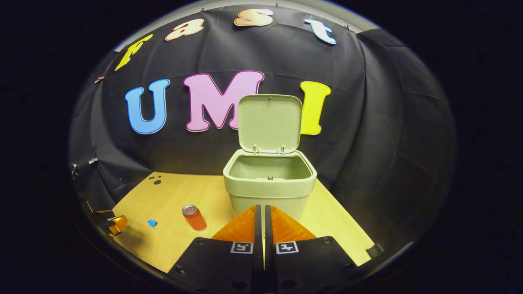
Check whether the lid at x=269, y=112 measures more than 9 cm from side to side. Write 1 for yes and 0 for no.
1
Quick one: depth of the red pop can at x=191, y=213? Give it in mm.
The red pop can at x=191, y=213 sits about 316 mm away.
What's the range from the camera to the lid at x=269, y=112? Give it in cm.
Depth: 36.5 cm.
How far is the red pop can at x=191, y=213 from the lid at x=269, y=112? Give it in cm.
Somewhere around 42.0 cm.
